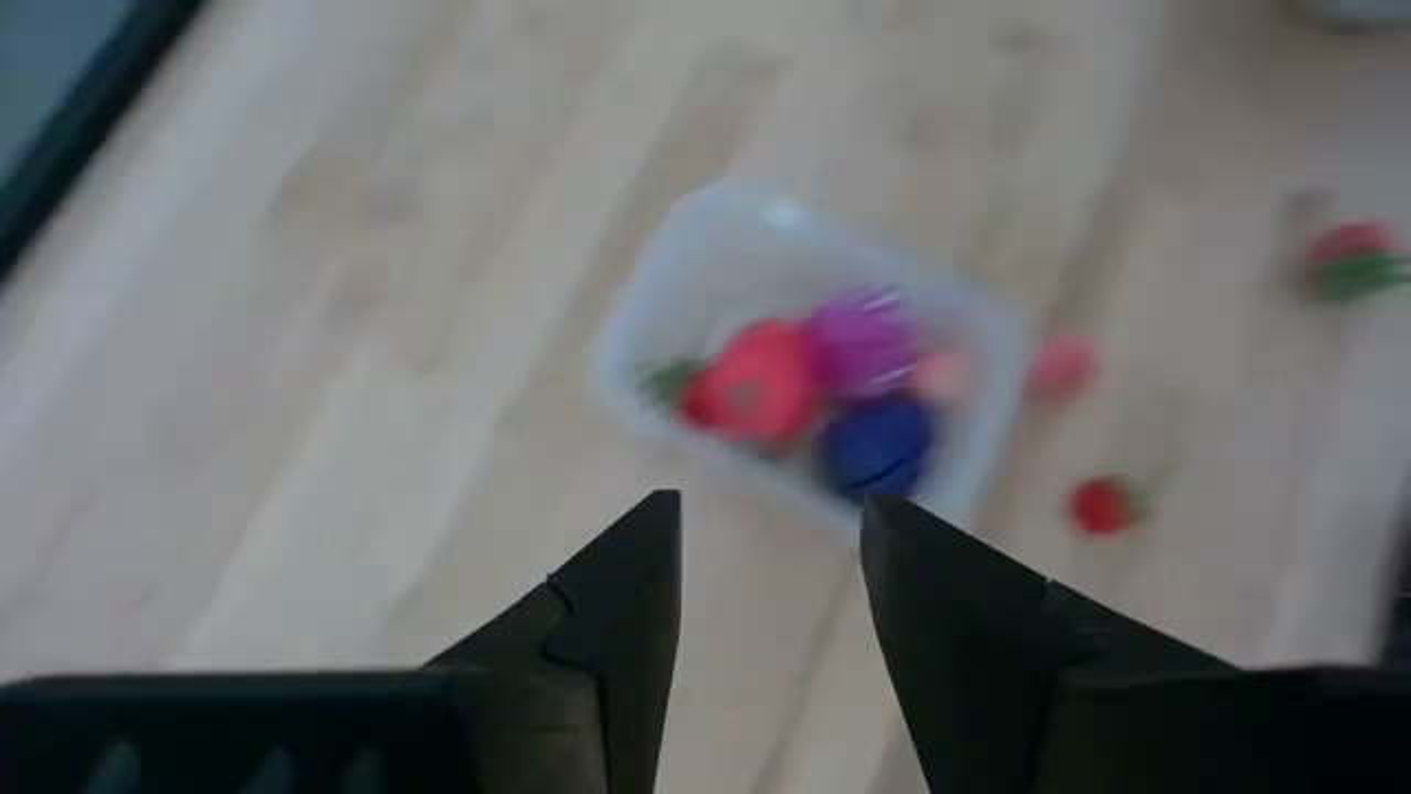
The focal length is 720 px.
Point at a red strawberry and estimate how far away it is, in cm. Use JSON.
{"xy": [1105, 503], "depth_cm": 33.2}
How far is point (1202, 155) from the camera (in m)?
0.385
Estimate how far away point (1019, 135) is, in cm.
39.2
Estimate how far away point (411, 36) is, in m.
0.425
